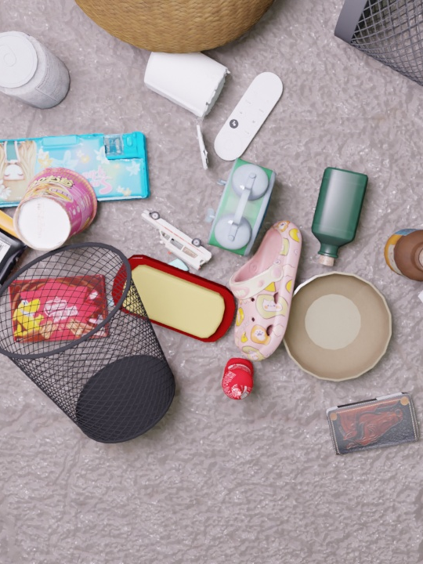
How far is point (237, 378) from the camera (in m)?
0.948
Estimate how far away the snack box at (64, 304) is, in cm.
102.1
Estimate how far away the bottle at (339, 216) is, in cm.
98.9
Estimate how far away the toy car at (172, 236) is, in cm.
100.2
